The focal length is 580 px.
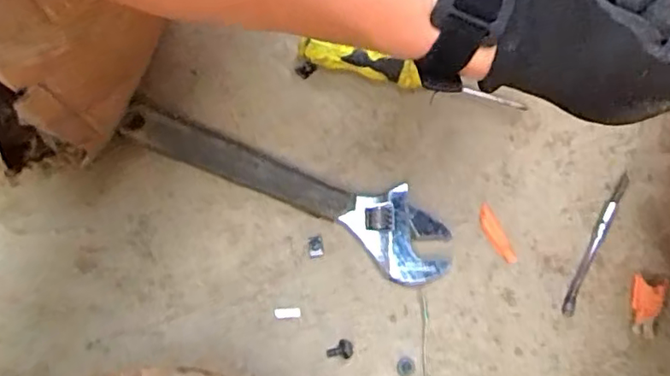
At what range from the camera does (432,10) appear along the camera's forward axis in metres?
0.27

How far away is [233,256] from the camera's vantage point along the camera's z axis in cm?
46.7

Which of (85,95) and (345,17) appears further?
(85,95)

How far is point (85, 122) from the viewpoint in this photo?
45.6 centimetres

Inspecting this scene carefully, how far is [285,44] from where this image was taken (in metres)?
0.53

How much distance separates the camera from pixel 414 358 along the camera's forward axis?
0.44 meters

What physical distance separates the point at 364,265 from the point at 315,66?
18.4 cm

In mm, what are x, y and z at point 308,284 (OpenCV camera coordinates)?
(-21, 76, 459)

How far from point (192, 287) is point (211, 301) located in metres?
0.02

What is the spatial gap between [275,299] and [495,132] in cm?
23.7

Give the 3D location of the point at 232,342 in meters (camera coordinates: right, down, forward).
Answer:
(-0.079, 0.119, 0.445)

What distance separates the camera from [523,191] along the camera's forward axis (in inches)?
19.29

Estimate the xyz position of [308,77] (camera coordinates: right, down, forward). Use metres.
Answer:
(-0.023, -0.099, 0.518)

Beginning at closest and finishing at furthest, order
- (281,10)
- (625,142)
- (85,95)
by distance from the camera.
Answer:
(281,10), (85,95), (625,142)

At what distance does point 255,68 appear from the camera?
52.1cm

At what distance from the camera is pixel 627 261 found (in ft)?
1.55

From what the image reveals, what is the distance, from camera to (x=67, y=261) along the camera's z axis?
0.46 m

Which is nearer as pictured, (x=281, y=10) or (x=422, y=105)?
(x=281, y=10)

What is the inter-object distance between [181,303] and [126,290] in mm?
46

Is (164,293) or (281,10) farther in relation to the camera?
(164,293)

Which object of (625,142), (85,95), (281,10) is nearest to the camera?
(281,10)

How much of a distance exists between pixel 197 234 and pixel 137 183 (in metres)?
0.07

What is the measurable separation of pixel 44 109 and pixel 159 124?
9.1cm
